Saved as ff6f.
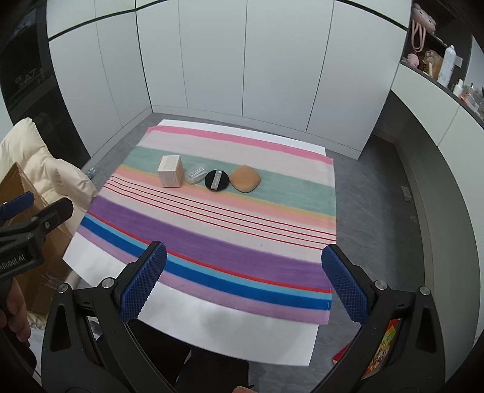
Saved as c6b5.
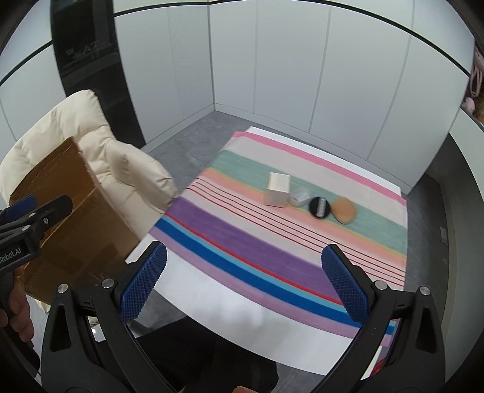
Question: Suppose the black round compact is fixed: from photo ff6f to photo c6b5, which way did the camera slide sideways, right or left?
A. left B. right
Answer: A

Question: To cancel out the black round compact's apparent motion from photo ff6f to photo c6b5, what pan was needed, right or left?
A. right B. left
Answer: A

